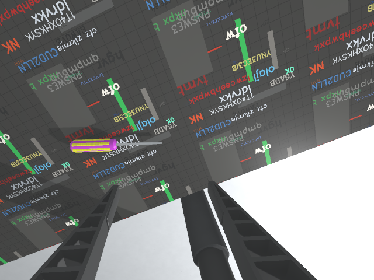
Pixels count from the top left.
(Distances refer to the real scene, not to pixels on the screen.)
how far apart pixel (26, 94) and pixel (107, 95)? 5.1 inches
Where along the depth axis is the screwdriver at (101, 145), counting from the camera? 11.6 inches
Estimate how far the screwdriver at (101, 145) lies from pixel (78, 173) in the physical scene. 3.7 inches
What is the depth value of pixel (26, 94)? 10.3 inches
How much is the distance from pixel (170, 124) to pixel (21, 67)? 9.8 inches
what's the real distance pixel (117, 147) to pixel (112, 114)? 2.5 inches
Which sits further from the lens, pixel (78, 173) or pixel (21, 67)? pixel (78, 173)
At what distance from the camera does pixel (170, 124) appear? 12.8 inches
